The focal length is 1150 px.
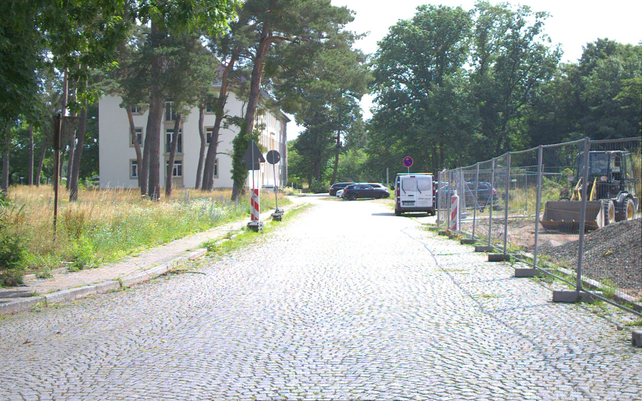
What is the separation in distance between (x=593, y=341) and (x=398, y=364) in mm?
2437

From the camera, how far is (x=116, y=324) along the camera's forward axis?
40.8 feet

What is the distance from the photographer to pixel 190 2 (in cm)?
1824

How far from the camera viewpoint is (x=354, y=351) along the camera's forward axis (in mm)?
10083

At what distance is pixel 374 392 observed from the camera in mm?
8227

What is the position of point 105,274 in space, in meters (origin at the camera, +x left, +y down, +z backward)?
(3.45, 1.26, -18.55)

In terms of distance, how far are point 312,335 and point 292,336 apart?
0.26 metres

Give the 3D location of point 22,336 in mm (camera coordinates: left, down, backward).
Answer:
(3018, 1412, -11654)

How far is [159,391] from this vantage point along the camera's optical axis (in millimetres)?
8252

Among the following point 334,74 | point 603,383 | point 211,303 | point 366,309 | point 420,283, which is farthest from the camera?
point 334,74

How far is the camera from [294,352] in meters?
10.0

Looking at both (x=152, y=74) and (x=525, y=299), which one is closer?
(x=525, y=299)

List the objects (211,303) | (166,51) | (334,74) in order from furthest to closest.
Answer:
1. (334,74)
2. (166,51)
3. (211,303)

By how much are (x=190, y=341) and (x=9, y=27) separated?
250 inches

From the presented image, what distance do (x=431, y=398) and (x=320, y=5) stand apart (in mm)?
59489

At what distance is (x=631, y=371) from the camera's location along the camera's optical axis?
9.03m

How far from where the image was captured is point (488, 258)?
21467mm

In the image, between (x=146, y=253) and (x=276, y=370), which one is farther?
(x=146, y=253)

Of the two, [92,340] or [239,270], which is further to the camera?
[239,270]

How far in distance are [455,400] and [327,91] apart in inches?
2293

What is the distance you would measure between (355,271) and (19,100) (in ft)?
19.5

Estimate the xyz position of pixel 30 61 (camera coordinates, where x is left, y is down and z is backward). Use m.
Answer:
(4.11, -1.91, -16.34)

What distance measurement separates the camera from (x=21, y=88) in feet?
52.6
